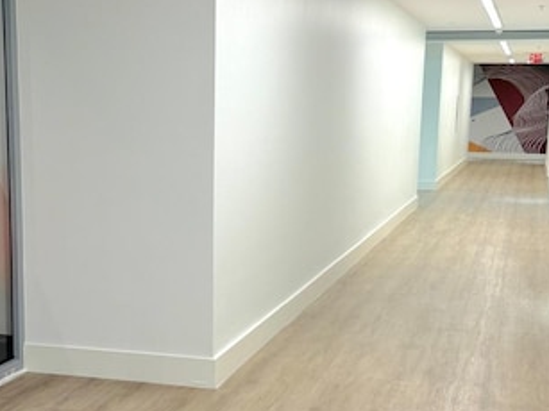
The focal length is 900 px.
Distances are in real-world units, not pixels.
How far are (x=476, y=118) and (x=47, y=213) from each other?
22056mm

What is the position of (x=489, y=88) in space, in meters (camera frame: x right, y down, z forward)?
(6.01, -3.27, 25.72)

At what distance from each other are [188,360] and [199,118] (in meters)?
1.33

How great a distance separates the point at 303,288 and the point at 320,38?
1900 mm

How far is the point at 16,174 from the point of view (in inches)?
199

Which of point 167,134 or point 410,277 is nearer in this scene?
point 167,134

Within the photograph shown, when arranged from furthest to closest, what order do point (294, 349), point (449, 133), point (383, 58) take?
point (449, 133), point (383, 58), point (294, 349)

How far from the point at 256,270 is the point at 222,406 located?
1220 mm

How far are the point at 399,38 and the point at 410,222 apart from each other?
2513mm

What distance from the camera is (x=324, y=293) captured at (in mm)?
7443

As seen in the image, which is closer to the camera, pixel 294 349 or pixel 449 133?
pixel 294 349

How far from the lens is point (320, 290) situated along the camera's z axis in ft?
24.3

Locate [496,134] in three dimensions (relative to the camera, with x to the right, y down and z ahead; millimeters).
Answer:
(6238, -1973, 25787)

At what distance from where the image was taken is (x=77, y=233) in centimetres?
506

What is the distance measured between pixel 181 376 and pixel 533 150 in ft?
72.4

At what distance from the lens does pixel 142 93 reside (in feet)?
16.0

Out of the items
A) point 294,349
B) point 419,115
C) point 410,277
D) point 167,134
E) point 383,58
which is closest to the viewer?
point 167,134

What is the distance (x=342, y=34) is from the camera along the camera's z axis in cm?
765

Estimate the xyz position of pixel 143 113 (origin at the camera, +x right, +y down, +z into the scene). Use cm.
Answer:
(-71, -50, 489)

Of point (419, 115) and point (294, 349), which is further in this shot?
point (419, 115)

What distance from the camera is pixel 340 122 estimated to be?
25.7ft

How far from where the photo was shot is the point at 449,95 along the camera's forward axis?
724 inches

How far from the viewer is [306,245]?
693cm
